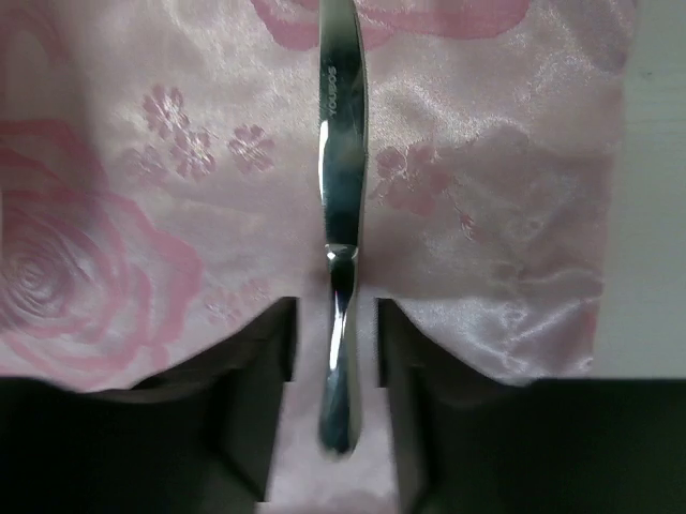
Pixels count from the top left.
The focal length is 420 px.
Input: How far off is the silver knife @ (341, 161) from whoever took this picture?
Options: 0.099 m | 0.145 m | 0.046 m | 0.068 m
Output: 0.145 m
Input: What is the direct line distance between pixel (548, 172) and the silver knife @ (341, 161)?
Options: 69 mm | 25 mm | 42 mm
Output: 69 mm
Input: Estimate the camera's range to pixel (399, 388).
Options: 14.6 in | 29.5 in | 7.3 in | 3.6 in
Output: 3.6 in
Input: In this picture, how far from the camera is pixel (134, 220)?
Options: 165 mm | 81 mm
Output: 165 mm
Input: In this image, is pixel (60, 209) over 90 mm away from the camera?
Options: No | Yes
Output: Yes
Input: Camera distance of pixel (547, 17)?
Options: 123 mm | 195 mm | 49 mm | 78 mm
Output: 123 mm
